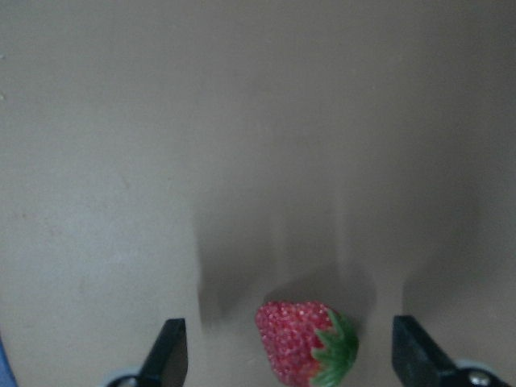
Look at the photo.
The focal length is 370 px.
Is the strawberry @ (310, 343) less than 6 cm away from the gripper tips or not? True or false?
true

